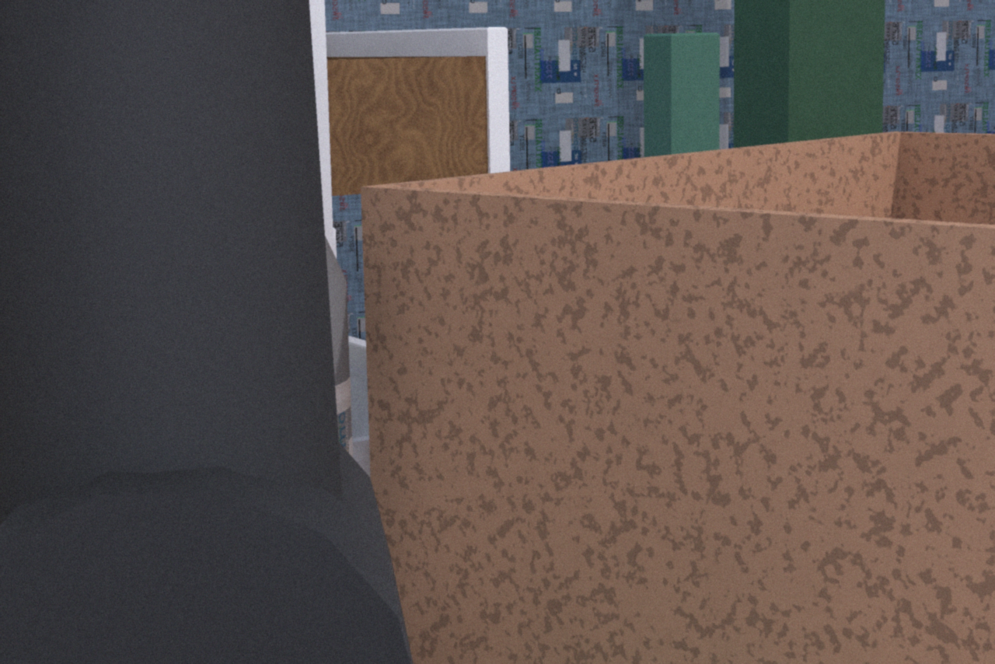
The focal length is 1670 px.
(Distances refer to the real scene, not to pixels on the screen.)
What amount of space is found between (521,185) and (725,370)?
0.187 meters

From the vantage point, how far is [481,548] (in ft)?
2.039

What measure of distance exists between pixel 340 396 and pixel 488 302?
6.8 centimetres

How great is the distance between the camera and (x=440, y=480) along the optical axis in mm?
632

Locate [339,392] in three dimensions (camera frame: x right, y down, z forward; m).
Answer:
(-0.059, 0.022, 0.619)

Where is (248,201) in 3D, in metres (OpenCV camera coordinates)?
(-0.054, -0.028, 0.360)

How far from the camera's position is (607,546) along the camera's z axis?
579mm

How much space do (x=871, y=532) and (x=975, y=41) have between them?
408.3 centimetres

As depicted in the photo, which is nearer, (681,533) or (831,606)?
(831,606)

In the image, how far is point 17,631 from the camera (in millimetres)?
344

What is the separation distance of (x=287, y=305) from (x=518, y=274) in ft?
0.742

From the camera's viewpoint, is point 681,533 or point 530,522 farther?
point 530,522

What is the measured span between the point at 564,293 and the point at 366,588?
0.239 m

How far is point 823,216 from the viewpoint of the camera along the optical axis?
50.3 centimetres

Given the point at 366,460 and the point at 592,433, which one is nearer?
the point at 592,433

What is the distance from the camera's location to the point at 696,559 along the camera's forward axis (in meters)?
0.553

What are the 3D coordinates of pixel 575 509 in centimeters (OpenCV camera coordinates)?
(2.7, 6.2, 58.6)

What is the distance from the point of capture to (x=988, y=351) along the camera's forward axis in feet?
1.544

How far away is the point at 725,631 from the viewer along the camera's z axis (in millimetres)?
549

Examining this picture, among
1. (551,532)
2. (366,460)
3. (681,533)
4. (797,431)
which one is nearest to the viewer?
(797,431)

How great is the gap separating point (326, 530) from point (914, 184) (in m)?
0.631

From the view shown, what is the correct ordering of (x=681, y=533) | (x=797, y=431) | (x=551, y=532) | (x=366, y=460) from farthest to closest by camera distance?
(x=366, y=460) > (x=551, y=532) > (x=681, y=533) > (x=797, y=431)

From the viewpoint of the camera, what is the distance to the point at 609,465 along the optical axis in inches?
22.56
